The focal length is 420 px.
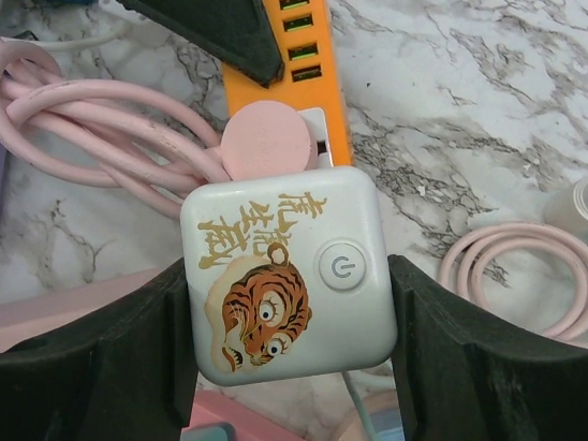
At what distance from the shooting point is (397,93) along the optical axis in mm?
340

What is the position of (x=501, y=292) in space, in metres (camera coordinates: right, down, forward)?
(0.148, 0.051, 0.293)

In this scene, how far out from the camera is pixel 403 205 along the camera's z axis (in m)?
0.314

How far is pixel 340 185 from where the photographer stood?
115mm

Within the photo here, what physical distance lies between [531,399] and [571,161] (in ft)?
1.093

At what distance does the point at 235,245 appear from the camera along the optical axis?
0.115 metres

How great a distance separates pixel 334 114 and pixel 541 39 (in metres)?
0.283

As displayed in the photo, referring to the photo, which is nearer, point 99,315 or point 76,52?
point 99,315

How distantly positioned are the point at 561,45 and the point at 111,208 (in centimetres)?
39.7

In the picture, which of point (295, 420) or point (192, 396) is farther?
point (295, 420)

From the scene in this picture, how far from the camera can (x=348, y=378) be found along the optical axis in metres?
0.274

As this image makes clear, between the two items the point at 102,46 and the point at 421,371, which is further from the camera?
the point at 102,46

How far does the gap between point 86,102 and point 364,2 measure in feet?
0.952

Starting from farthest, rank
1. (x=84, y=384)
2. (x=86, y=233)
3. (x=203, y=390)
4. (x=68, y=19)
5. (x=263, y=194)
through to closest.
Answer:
(x=68, y=19) > (x=86, y=233) > (x=203, y=390) > (x=263, y=194) > (x=84, y=384)

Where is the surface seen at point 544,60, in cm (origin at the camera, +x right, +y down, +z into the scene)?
(21.3, -13.6, 34.2)

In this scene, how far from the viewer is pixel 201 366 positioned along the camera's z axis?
0.115m

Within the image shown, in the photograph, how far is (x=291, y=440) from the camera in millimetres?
238

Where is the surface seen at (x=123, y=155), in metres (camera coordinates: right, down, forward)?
(-0.066, -0.025, 0.166)

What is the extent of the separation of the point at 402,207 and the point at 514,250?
0.087m

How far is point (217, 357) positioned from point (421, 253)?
22.2 centimetres

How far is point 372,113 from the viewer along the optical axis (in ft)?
1.104

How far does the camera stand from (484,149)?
0.323 m

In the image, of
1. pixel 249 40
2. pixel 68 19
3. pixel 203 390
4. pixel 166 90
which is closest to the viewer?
pixel 249 40
